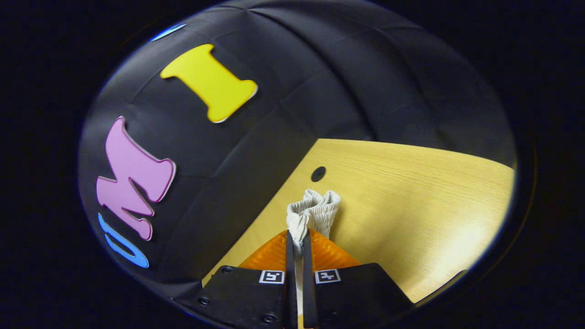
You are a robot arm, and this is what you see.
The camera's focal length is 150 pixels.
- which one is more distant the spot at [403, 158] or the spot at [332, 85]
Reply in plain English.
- It's the spot at [332, 85].
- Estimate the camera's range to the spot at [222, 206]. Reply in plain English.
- Around 39.5 cm.
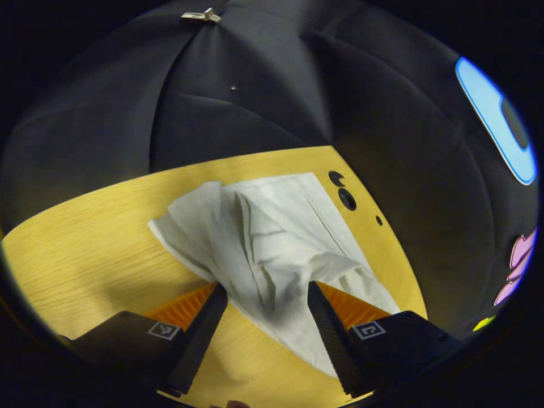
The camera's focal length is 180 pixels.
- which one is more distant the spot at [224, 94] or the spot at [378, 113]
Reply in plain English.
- It's the spot at [224, 94].
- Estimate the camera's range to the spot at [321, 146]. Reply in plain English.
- Around 42.3 cm.
